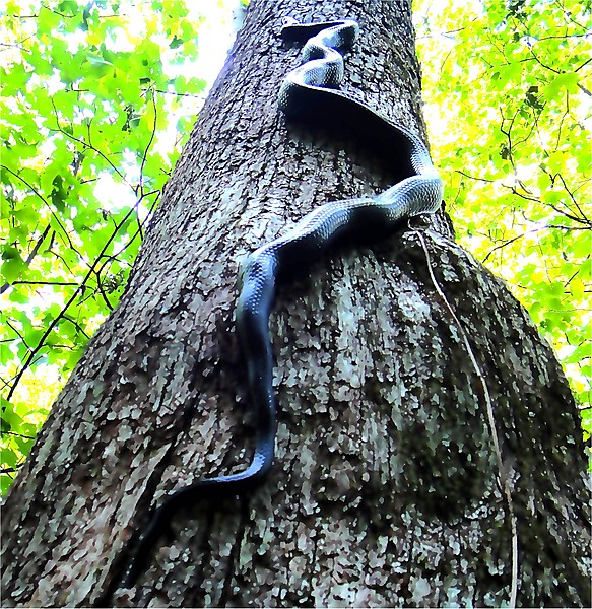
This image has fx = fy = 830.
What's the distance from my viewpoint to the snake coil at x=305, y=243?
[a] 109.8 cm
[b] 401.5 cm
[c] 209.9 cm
[a] 109.8 cm
